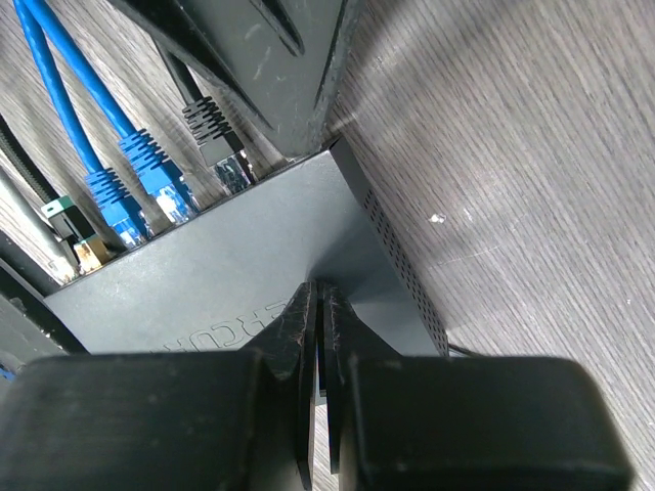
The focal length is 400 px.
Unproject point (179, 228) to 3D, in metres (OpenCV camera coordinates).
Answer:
(-0.055, -0.006, 0.148)

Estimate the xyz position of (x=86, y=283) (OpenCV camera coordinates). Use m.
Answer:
(-0.103, 0.016, 0.168)

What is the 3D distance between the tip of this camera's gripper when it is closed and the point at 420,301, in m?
0.039

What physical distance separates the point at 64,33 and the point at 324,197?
4.10 inches

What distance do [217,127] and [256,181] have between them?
23mm

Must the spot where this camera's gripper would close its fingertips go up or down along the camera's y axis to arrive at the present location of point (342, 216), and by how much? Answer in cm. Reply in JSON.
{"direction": "up", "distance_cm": 2.8}

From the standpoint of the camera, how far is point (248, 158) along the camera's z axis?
0.522ft

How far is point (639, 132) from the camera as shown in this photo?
127 mm

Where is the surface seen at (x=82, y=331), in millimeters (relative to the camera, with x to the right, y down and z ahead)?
(-113, 40, 183)

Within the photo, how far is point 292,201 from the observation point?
135 mm

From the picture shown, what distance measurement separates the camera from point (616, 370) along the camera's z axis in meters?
0.170

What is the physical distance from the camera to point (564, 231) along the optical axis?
0.482ft

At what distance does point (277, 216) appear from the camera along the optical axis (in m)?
0.139

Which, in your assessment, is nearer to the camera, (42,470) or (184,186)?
(42,470)

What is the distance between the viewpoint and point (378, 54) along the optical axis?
13.2cm

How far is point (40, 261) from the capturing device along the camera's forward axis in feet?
0.696

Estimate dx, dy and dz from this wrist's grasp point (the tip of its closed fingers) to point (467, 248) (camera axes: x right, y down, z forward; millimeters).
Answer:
(57, -17, 9)

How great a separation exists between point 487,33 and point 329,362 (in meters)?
0.111

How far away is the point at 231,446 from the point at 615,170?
0.152 metres

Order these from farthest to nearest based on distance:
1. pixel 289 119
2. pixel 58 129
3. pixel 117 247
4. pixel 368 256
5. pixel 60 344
pixel 60 344 → pixel 117 247 → pixel 58 129 → pixel 368 256 → pixel 289 119

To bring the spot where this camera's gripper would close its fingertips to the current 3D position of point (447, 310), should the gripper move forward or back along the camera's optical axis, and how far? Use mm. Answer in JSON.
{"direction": "forward", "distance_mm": 24}

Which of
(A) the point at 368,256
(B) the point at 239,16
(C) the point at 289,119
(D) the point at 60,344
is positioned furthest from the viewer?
(D) the point at 60,344

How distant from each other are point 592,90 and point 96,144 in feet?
0.617

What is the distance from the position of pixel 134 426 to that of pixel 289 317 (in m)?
0.074

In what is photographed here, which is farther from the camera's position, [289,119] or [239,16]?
[289,119]

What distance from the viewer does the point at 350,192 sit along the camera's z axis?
5.15 inches

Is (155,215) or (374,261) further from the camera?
(155,215)
